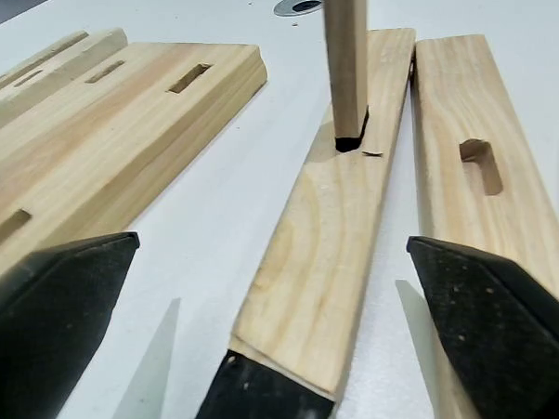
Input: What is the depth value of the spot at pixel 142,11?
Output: 0.394 metres
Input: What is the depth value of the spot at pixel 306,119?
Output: 0.178 metres
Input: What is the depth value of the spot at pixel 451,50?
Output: 0.180 metres
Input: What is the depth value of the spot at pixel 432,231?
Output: 0.106 metres
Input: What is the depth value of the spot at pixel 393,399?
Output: 0.085 metres
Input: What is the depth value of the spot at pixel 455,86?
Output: 0.155 metres
